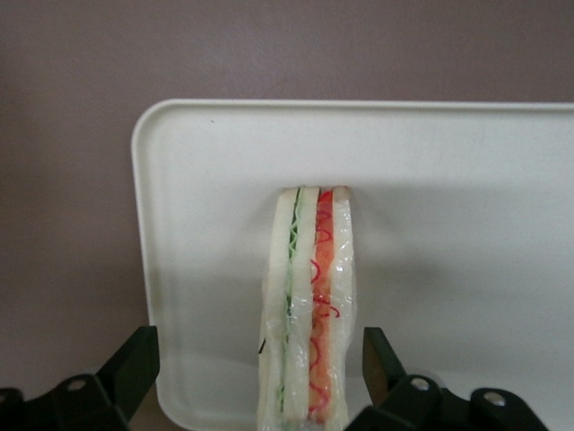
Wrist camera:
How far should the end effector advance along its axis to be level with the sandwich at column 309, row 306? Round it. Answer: 2 cm.
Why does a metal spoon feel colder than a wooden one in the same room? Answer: Metal conducts heat away from your hand faster than wood does.
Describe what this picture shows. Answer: A robot gripper's black fingers reach toward a sandwich with green and red-orange fillings on a pale tray that rests on a plain brownish surface.
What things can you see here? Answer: I can see a wrapped sandwich, a white tray, a brownish surface and two black gripper fingers.
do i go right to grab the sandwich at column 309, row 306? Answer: Yes.
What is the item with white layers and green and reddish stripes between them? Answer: It looks like a sandwich, or a model of one, in clear wrap.
